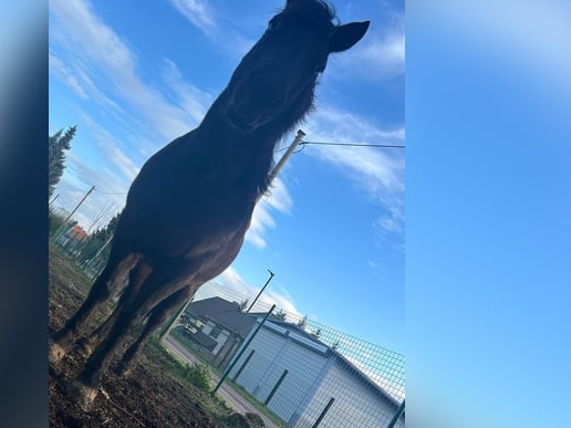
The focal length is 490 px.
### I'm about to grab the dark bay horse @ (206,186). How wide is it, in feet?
1.6

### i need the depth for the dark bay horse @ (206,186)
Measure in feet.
7.1

